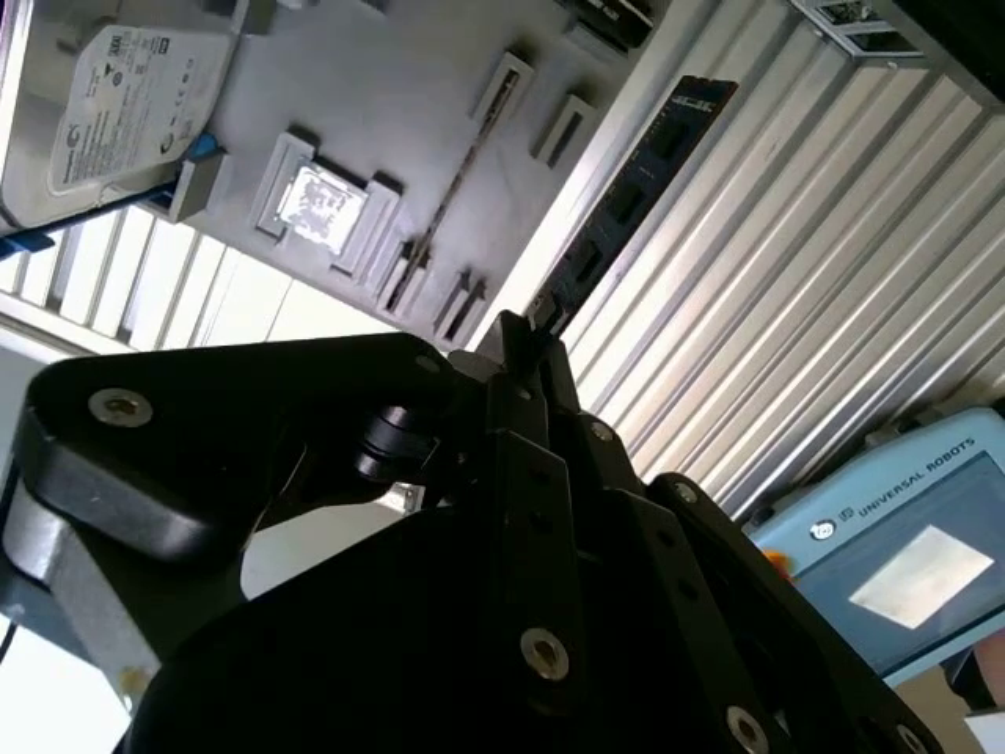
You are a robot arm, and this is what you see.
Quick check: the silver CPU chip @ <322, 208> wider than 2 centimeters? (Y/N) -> Y
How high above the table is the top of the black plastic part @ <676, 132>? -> 20.3 centimeters
